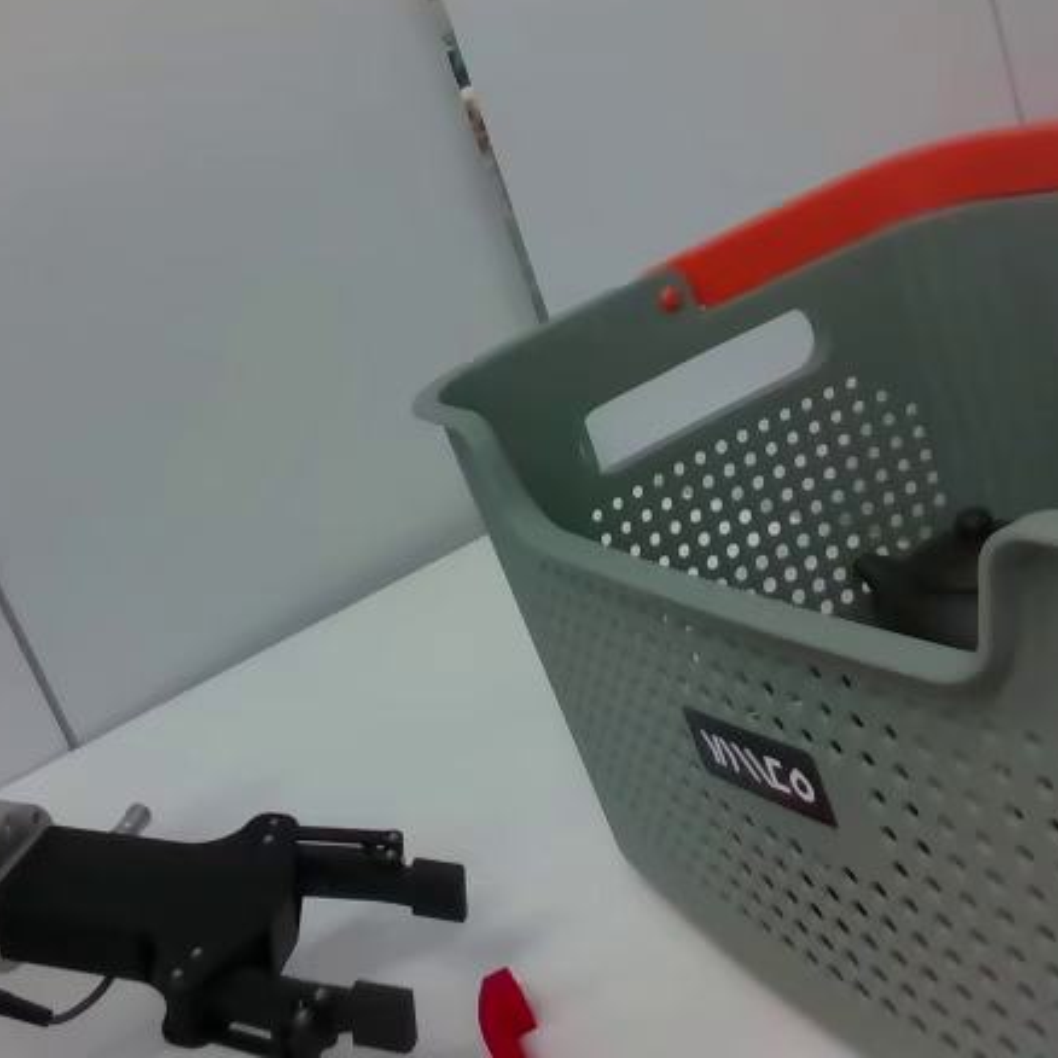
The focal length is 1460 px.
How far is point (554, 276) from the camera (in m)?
0.927
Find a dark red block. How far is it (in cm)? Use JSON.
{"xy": [510, 1013], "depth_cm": 48.1}
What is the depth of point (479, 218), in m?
0.929
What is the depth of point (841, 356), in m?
0.588
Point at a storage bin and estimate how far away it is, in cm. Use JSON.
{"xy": [899, 699], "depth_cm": 31.7}
